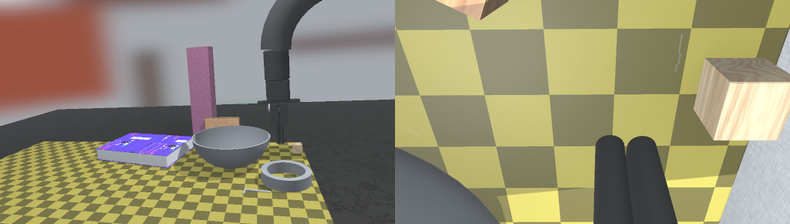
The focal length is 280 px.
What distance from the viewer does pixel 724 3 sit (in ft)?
0.311

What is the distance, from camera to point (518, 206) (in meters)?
0.147

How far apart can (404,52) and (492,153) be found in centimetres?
5.5

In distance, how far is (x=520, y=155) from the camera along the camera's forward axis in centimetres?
12.8

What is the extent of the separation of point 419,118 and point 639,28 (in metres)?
0.099

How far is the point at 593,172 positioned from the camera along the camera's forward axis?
0.134m

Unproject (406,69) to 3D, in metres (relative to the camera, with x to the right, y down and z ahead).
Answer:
(-0.072, -0.017, 0.106)

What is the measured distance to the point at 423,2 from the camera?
0.306 ft

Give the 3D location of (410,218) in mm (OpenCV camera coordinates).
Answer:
(-45, 26, 68)

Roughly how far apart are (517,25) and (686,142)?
8.7 cm

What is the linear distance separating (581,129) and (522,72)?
0.035 meters

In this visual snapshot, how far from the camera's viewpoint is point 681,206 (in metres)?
0.147

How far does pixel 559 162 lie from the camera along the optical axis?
0.430ft

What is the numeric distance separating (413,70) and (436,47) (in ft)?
0.049

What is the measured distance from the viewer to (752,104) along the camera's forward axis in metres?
0.090

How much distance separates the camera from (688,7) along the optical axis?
0.095m

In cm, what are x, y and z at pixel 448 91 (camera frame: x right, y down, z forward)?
(-5.9, -0.8, 11.1)

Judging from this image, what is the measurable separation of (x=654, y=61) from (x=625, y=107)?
0.074 feet
